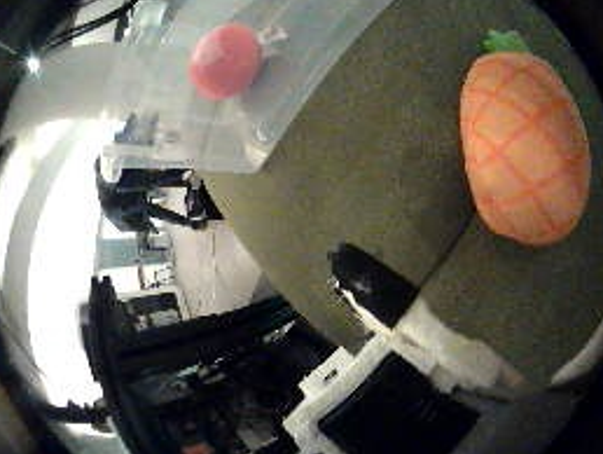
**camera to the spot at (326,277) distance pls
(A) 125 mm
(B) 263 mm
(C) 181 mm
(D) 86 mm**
C

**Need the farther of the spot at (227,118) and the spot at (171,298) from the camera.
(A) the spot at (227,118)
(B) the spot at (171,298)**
B

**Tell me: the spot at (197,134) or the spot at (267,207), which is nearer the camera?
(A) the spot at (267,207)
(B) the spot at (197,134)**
B

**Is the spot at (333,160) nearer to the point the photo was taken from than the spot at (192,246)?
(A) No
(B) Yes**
B

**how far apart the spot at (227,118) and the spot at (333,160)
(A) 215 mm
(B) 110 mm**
B

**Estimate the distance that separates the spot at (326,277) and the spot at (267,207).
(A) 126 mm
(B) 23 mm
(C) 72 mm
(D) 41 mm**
A

